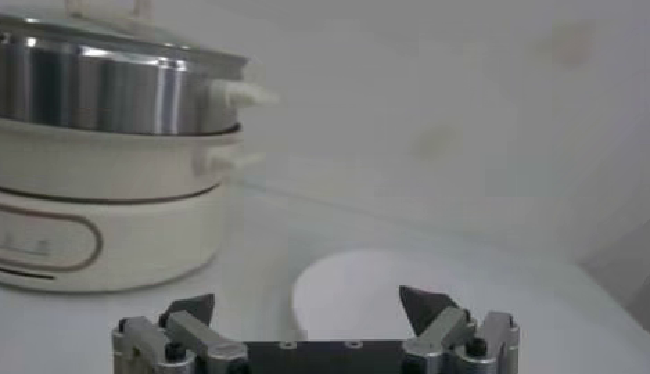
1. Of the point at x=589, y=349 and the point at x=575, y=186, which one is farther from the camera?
the point at x=575, y=186
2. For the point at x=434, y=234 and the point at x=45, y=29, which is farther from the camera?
the point at x=434, y=234
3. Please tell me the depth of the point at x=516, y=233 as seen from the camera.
75.6 cm
